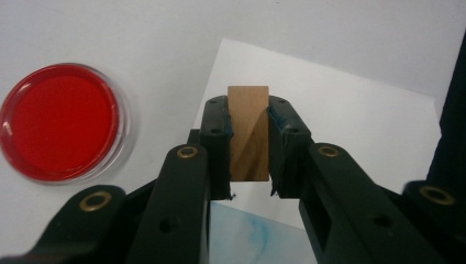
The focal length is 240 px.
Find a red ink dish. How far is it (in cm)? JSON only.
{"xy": [62, 119], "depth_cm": 15.4}
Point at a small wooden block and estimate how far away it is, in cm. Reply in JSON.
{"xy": [247, 97], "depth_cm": 10.0}
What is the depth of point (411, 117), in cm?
16.1
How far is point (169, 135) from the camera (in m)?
0.16
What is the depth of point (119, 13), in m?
0.18
